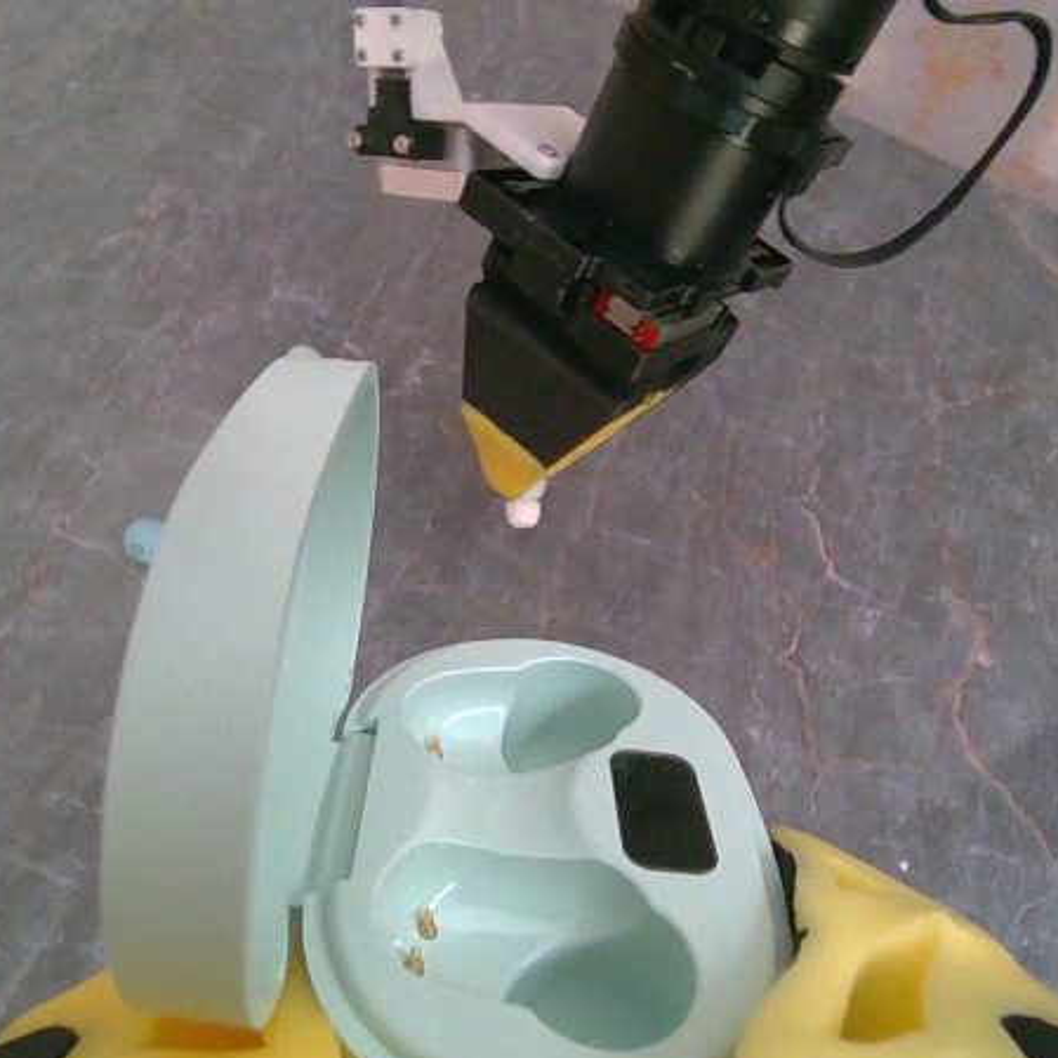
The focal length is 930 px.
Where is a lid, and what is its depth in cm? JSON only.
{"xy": [236, 684], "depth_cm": 5.7}
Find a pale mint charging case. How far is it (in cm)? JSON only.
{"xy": [514, 849], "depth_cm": 7.9}
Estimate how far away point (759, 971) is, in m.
0.071
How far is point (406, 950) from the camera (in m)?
0.073
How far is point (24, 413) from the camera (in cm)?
35.2
